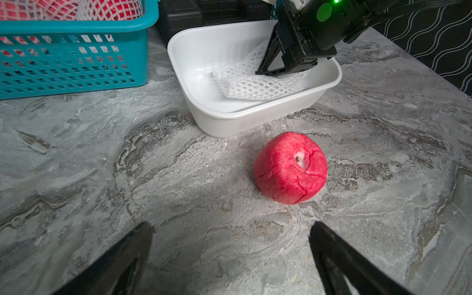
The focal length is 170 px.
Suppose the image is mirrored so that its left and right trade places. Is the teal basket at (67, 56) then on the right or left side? Right
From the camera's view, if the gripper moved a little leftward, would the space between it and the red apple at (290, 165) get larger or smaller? Larger
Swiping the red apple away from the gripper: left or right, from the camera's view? Right
